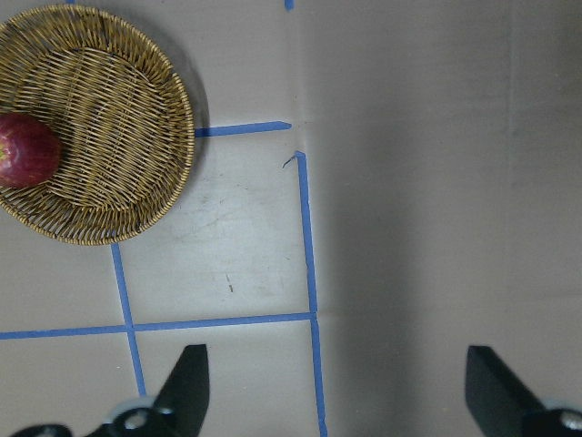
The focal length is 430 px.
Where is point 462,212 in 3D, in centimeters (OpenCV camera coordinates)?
(19.4, -0.7, 50.4)

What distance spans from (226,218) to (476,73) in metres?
0.326

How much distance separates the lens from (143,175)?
0.493m

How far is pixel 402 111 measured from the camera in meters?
0.475

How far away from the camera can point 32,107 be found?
0.473 meters

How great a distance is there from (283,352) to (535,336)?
1.072 feet

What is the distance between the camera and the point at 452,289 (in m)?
0.530

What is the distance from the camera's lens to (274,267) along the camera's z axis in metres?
0.525

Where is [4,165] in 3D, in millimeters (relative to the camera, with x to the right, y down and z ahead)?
(-295, -53, 423)

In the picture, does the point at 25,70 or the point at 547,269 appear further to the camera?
the point at 547,269

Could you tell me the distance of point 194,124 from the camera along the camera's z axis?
0.482 m

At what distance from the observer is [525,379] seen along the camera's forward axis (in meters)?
0.563

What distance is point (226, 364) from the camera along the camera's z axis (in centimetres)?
56.1

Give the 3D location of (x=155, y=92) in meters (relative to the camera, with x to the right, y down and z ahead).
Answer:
(-0.157, -0.138, 0.467)

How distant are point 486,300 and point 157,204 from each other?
0.417 meters

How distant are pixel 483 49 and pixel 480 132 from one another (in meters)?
0.088

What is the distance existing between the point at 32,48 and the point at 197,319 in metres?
0.360

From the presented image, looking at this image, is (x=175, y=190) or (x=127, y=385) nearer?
(x=175, y=190)

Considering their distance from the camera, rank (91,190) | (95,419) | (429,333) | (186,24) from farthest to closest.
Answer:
1. (95,419)
2. (429,333)
3. (91,190)
4. (186,24)

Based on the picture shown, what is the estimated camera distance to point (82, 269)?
529mm

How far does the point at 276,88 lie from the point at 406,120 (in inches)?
5.90

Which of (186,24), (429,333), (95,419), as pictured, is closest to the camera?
(186,24)
